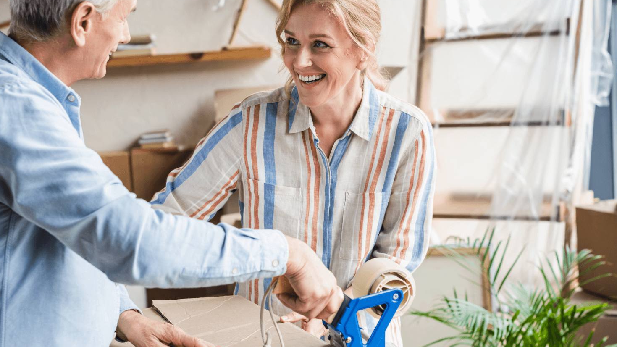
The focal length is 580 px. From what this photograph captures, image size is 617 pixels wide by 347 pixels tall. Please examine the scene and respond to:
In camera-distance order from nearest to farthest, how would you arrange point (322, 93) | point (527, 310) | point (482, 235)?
point (322, 93) < point (527, 310) < point (482, 235)

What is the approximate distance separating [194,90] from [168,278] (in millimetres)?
2703

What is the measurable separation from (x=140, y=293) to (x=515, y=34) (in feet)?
6.40

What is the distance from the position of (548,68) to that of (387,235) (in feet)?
5.69

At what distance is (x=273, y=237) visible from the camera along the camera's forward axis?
0.70 metres

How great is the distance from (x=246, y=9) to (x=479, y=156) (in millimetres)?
1460

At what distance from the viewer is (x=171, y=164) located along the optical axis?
3.07 metres

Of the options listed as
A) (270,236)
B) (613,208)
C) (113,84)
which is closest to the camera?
(270,236)

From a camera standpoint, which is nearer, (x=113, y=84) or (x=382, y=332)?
(x=382, y=332)

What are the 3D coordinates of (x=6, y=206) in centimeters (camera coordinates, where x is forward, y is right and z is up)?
(66, -34, -4)

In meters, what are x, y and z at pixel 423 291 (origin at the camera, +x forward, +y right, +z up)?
(2.37, 0.46, -0.48)

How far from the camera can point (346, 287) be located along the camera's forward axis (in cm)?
116

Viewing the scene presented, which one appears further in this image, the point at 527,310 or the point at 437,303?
the point at 437,303

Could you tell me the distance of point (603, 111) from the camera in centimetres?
287

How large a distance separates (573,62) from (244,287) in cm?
200

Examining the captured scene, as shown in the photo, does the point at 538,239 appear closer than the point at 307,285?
No

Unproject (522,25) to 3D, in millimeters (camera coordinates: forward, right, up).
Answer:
(2612, 946, 653)

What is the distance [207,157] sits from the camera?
1.20m

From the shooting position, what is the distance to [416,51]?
8.95ft

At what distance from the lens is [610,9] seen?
2624mm

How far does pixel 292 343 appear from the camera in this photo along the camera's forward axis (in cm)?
78

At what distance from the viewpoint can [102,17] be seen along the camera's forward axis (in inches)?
29.0

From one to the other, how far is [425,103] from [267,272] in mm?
2189
